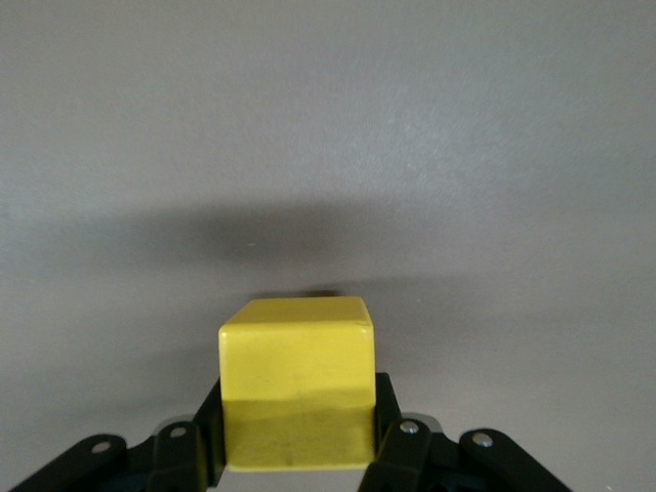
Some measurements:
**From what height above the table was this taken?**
18.2 cm

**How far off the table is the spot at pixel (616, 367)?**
0.0 cm

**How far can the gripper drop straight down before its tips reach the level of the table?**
2.8 cm

